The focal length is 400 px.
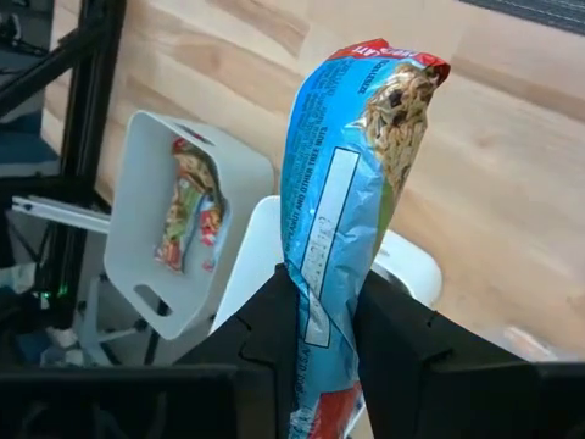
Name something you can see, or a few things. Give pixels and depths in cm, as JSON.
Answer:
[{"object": "crinkly blue bar", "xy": [338, 195], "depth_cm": 8.5}]

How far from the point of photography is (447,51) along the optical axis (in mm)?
276

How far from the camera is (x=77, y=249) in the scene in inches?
25.47

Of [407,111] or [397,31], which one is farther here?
[397,31]

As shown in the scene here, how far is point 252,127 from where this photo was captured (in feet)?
1.287

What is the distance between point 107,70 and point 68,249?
30.3cm

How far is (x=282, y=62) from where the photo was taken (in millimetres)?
361

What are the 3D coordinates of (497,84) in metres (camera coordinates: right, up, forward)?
(0.136, 0.089, 0.260)

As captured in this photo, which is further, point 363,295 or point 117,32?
point 117,32

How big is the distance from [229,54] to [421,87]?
35.6 centimetres

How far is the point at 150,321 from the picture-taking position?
1.311 feet

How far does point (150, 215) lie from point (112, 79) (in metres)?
0.222

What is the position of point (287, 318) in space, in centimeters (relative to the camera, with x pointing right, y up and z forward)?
(-0.1, -1.9, 7.5)

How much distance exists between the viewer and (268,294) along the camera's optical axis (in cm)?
8.4

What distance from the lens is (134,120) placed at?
0.372m

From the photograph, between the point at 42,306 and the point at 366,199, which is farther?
the point at 42,306

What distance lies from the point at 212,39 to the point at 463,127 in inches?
10.67

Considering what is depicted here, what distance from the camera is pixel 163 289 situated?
1.433 ft
